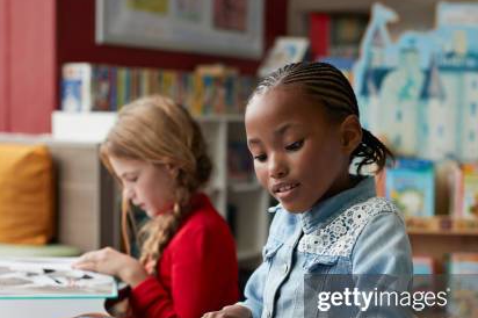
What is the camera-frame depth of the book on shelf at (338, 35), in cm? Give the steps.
Opposite edges: (307, 20), (369, 20)
Actual size parallel to the image plane ≈ 37.7 cm
Apparent size = 369 - 307 = 62 px
Focal length ≈ 830 px
Depth = focal length · actual size / apparent size = 830 · 37.7 / 62 = 504.7 cm
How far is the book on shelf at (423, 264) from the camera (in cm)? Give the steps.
Opposite edges: (413, 265), (434, 265)
Actual size parallel to the image plane ≈ 7.6 cm
Apparent size = 434 - 413 = 21 px
Depth = focal length · actual size / apparent size = 830 · 7.6 / 21 = 300.4 cm
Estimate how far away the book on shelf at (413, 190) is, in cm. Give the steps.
Opposite edges: (409, 157), (409, 217)
Actual size parallel to the image plane ≈ 20.7 cm
Apparent size = 217 - 157 = 60 px
Depth = focal length · actual size / apparent size = 830 · 20.7 / 60 = 286.4 cm
